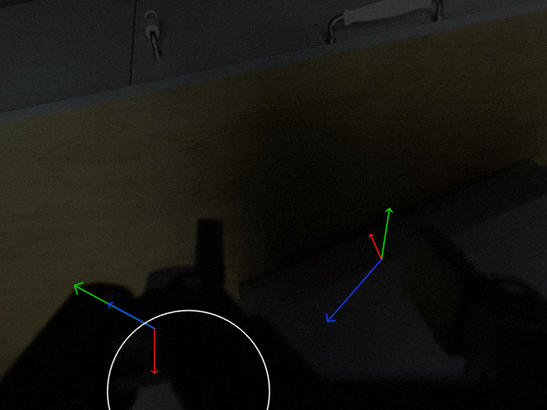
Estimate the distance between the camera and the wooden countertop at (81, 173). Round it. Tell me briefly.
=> Around 0.53 m.
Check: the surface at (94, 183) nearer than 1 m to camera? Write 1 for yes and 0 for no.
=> 1
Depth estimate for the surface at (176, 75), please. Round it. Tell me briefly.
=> 0.58 m from the camera.
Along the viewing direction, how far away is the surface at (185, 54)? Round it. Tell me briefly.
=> About 0.63 m.
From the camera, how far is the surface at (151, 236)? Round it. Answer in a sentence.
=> That's 0.59 m.
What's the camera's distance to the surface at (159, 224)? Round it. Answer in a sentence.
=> I'd estimate 0.58 m.
